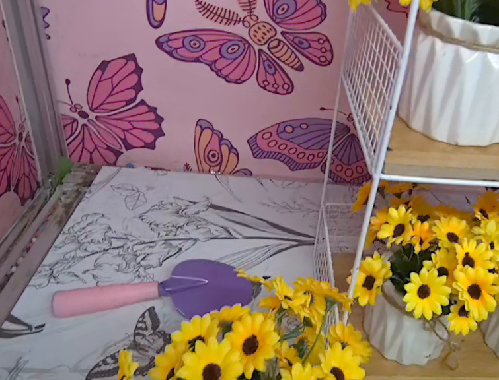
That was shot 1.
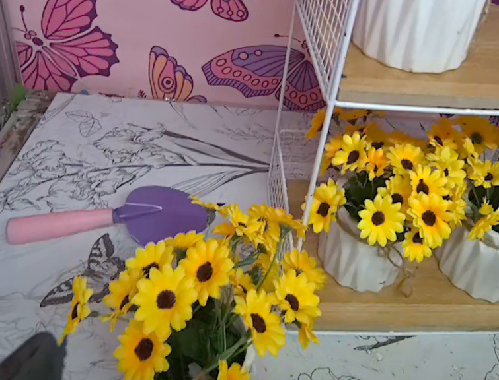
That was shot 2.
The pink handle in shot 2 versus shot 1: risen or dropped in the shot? risen
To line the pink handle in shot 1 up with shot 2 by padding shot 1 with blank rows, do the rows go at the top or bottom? bottom
